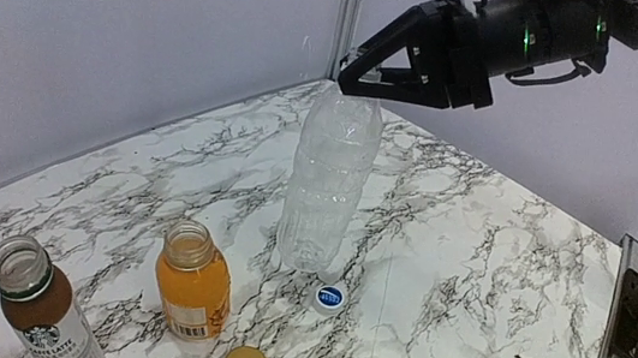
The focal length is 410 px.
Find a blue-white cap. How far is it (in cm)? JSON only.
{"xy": [328, 300], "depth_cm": 39.6}
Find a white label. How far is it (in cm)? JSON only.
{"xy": [57, 345], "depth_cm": 20.5}
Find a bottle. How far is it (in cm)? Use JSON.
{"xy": [40, 309], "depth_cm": 18.8}
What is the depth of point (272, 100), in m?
0.759
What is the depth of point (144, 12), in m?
0.514
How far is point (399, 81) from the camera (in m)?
0.278
